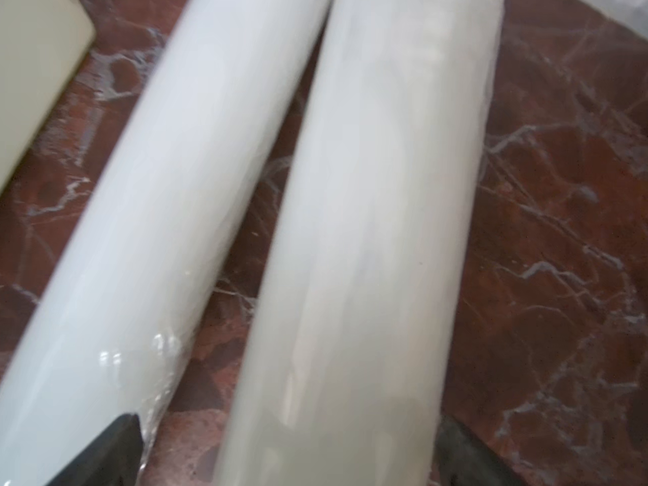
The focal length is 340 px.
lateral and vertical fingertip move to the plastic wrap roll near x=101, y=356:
left 2.4 inches and up 0.2 inches
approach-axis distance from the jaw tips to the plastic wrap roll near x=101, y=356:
0.8 inches
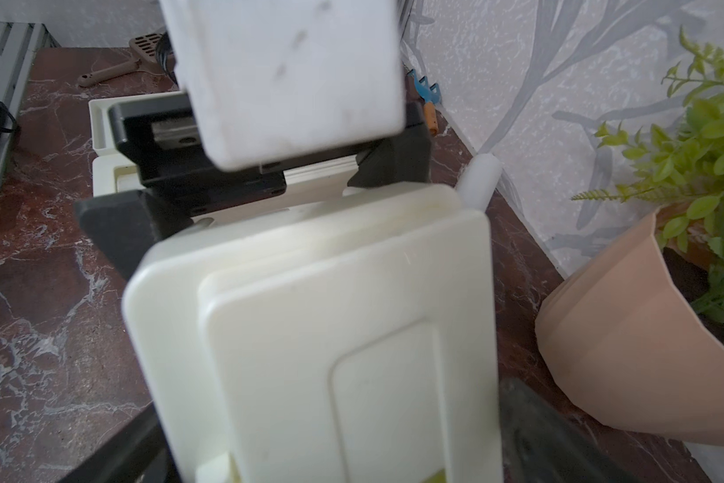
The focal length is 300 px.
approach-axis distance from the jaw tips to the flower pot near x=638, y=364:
4.7 inches
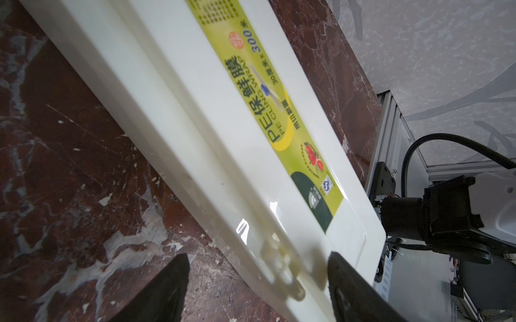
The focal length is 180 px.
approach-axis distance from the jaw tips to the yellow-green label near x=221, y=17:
1.7 inches
